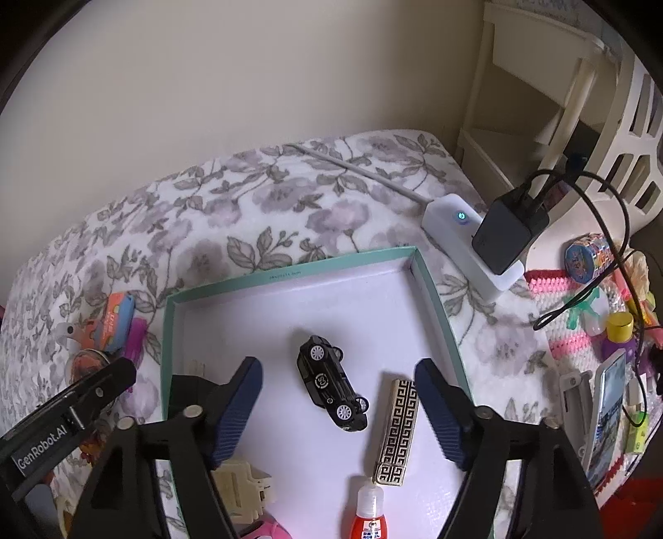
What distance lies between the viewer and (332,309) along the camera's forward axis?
0.22m

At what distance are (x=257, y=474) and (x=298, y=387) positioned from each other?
0.261 ft

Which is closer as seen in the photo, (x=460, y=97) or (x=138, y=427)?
(x=138, y=427)

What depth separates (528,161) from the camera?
400mm

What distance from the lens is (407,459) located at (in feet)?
0.48

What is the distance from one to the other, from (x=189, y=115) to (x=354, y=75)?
0.26 meters

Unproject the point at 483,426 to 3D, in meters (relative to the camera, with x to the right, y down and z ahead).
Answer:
(0.045, 0.041, 0.061)

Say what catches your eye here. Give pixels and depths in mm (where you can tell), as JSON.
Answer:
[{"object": "red-and-white glue bottle", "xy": [369, 514]}, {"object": "gold patterned lighter", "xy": [396, 431], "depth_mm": 155}, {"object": "black toy car", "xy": [332, 384], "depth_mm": 159}, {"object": "teal-rimmed tray", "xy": [168, 332], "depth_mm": 187}]

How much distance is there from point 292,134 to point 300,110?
4.5cm

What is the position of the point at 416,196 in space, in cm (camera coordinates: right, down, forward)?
(9.3, -11.2, 27.2)

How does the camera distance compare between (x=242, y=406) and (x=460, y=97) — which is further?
(x=460, y=97)

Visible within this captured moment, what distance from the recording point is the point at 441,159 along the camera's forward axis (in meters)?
0.32

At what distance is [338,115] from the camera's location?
1.088 feet

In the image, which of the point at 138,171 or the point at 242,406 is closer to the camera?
the point at 242,406

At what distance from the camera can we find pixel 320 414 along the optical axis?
0.18 meters

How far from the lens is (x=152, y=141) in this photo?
0.28m

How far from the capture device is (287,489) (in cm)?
14.9

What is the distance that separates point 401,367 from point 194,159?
1.401 ft
